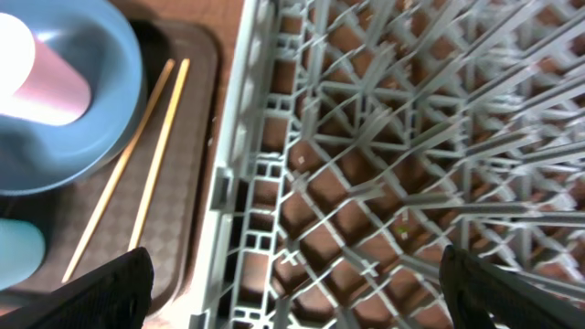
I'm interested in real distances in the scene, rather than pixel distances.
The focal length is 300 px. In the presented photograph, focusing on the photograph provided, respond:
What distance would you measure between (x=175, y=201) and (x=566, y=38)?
1.276 ft

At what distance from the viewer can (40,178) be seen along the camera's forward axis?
0.28m

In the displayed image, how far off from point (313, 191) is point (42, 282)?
0.28m

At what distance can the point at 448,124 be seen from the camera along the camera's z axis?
216mm

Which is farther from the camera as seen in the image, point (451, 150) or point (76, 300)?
point (451, 150)

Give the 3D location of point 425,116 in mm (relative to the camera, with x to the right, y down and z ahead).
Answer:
(136, -46, 297)

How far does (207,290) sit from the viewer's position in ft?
0.62

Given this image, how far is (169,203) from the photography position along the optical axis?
294 millimetres

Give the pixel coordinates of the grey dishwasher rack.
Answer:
(384, 137)

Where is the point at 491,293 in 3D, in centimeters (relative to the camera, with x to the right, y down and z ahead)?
(4.8, 3.1, 7.0)

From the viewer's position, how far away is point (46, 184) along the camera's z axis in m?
0.27

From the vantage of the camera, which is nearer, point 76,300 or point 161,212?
point 76,300

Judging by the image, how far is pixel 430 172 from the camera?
287 millimetres

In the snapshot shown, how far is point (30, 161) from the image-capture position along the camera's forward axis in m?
0.30

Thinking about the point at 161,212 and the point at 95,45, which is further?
the point at 95,45

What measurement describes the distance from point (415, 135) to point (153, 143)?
0.26m

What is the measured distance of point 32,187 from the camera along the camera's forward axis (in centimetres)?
25.7

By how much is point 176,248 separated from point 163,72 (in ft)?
0.60
